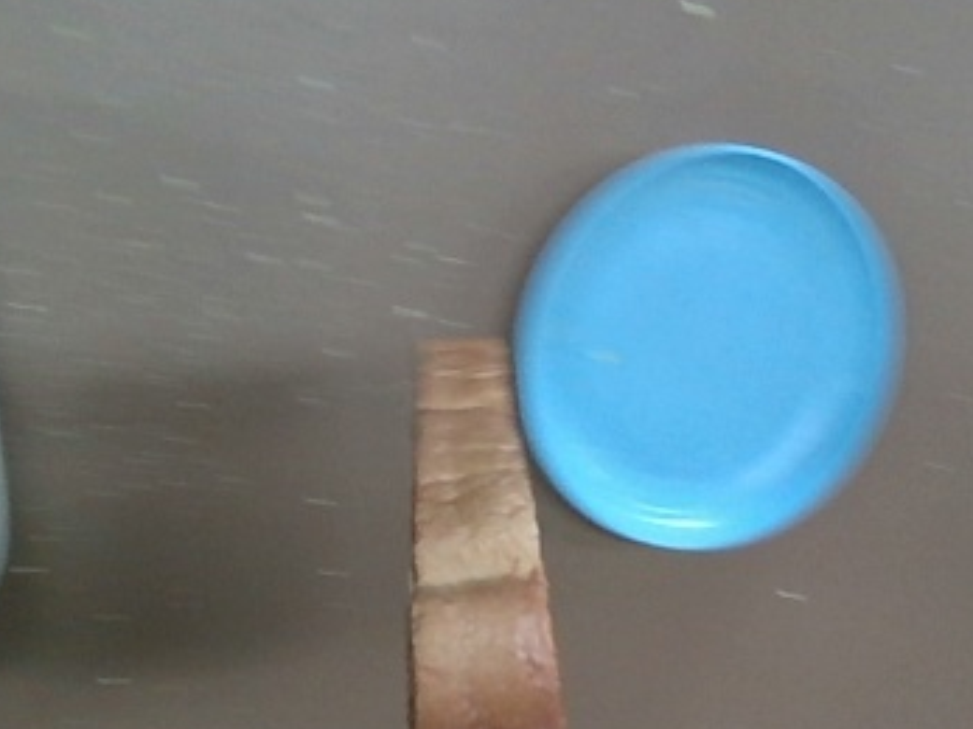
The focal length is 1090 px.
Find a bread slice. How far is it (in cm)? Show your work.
Location: (486, 710)
Edges: (412, 626), (552, 622)
Span in pixels = √((552 − 412)² + (626 − 622)²) = 140 px
Physical span ≈ 1.8 cm
Depth = focal length × physical span ÷ span in pixels = 1090 × 1.8 ÷ 140 = 14.0 cm
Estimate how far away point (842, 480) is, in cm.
60.1
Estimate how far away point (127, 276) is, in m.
0.450
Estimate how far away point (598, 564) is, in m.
0.563
